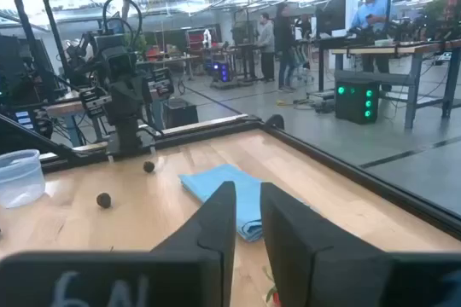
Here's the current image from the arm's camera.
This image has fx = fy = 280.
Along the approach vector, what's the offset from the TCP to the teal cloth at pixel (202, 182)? 36 cm
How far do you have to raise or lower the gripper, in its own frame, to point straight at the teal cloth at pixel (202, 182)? 17 cm down
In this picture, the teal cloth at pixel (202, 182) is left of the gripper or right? left
